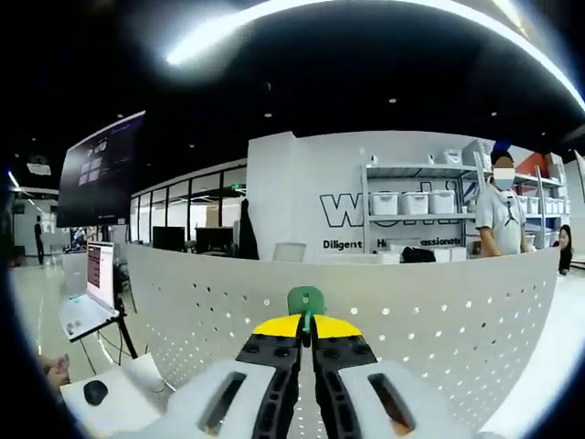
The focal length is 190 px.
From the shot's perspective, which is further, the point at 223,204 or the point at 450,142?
the point at 223,204

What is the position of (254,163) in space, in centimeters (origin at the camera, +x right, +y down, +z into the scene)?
(-76.3, -95.3, 284.2)

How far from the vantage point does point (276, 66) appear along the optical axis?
1.486 metres

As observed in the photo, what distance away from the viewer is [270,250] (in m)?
2.722

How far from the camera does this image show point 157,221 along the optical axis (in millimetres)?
4329

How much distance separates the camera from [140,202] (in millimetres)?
4379

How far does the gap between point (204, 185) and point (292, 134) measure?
2476mm

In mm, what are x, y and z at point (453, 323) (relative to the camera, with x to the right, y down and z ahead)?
(128, 84, 111)

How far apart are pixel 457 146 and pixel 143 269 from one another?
134.52 inches

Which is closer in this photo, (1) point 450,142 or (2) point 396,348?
(2) point 396,348

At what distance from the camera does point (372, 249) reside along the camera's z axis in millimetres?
2508

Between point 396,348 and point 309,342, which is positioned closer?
point 309,342

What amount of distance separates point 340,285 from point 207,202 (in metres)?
4.389

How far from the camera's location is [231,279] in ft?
0.581

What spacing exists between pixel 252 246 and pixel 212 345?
2.548 metres

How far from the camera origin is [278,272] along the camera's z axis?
16.1cm

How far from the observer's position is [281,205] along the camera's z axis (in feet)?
8.875
